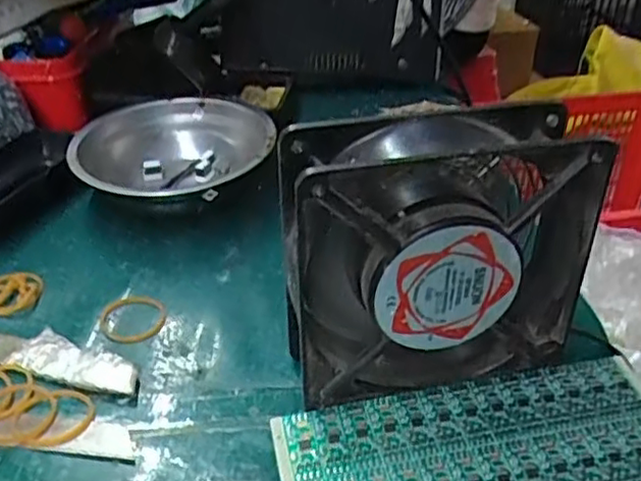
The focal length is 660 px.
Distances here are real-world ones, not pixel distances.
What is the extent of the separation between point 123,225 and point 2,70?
0.555 feet

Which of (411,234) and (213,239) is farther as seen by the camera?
(213,239)

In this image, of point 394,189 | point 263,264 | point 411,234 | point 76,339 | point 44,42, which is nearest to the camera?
point 411,234

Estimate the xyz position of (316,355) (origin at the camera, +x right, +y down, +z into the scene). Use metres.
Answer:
(-0.002, 0.047, 0.273)

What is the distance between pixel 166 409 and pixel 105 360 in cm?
4.0

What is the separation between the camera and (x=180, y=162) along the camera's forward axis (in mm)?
451

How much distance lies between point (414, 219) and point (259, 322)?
0.116 metres

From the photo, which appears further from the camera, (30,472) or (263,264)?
(263,264)

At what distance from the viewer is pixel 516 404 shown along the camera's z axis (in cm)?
28.6

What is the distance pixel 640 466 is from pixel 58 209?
0.345 metres

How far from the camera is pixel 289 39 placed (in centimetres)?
53.4

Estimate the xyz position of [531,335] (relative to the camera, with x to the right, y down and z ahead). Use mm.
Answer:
(95, 43, 298)

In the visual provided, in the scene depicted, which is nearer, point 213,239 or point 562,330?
point 562,330

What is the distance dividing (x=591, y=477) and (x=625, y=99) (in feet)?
5.000

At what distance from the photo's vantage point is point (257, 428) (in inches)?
11.06

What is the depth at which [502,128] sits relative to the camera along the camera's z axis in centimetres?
26.5

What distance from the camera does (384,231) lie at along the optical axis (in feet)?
0.792

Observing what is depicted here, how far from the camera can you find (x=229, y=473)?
0.263 metres

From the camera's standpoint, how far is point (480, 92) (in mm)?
1695

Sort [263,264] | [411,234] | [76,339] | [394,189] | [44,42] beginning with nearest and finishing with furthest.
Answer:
[411,234]
[394,189]
[76,339]
[263,264]
[44,42]

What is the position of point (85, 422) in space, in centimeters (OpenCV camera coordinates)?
(-10.0, 7.8, 28.3)

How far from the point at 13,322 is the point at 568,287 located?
0.267 metres

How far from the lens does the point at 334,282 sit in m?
0.287
